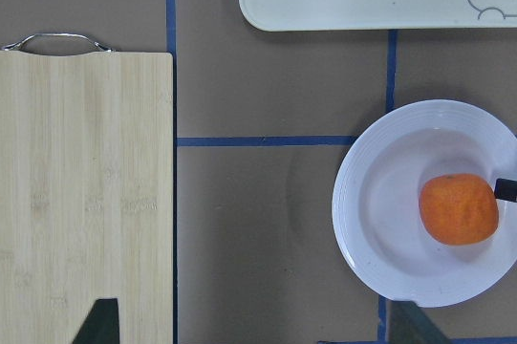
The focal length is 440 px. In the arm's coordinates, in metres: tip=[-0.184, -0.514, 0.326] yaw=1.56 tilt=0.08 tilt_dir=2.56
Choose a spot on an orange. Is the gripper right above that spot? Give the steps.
Orange: pixel (458, 206)
Going straight down, the gripper lands at: (215, 195)
Gap right in the picture: about 0.235 m
Gap up in the picture: about -0.007 m
Picture right, in the arm's axes = (cos(yaw), sin(yaw)) = (cos(1.56), sin(1.56)) = (0.011, 1.000)
Picture up, in the arm's axes = (-sin(yaw), cos(yaw)) = (-1.000, 0.011)
Move = gap right * picture right + gap up * picture up = 0.235 * (0.011, 1.000) + (-0.007) * (-1.000, 0.011) = (0.010, 0.235) m
Goal = tip + move = (-0.184, -0.514) + (0.010, 0.235) = (-0.174, -0.279) m
Distance to move = sqrt(0.010^2 + 0.235^2) = 0.235 m
Lined up (within 0.02 m)? 0.235 >= 0.02, so no
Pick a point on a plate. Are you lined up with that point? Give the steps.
Plate: pixel (426, 139)
Going straight down, the gripper lands at: (215, 195)
Gap right in the picture: about 0.225 m
Gap up in the picture: about 0.057 m
Picture right, in the arm's axes = (cos(yaw), sin(yaw)) = (cos(1.56), sin(1.56)) = (0.011, 1.000)
Picture up, in the arm's axes = (-sin(yaw), cos(yaw)) = (-1.000, 0.011)
Move = gap right * picture right + gap up * picture up = 0.225 * (0.011, 1.000) + 0.057 * (-1.000, 0.011) = (-0.055, 0.226) m
Goal = tip + move = (-0.184, -0.514) + (-0.055, 0.226) = (-0.239, -0.288) m
Distance to move = sqrt((-0.055)^2 + 0.226^2) = 0.233 m
Lined up (within 0.02 m)? 0.233 >= 0.02, so no
